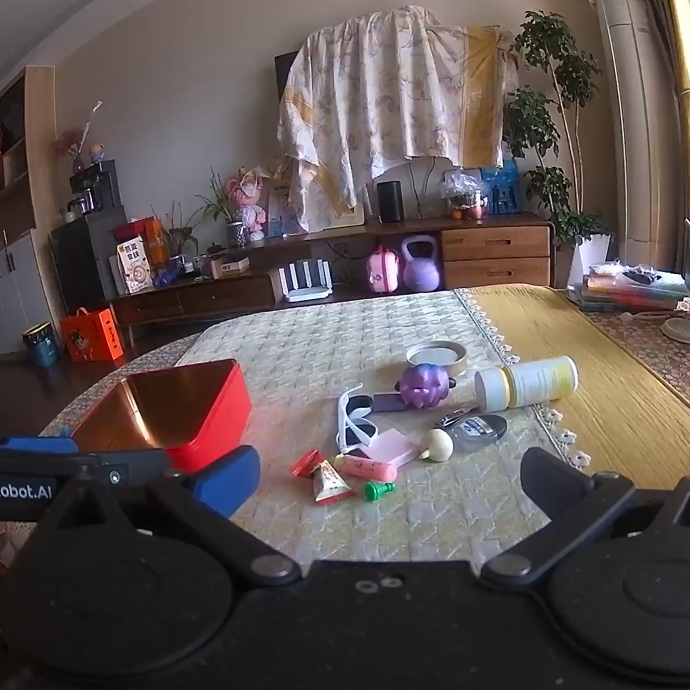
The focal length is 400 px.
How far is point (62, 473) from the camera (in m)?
0.09
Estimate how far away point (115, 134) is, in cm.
187.3
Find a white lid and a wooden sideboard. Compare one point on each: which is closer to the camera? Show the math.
White lid: at (489, 383), depth ~ 38.9 cm
Wooden sideboard: at (501, 248), depth ~ 172.2 cm
Comparison: 38.9 < 172.2
Answer: white lid
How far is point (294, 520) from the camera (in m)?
0.30
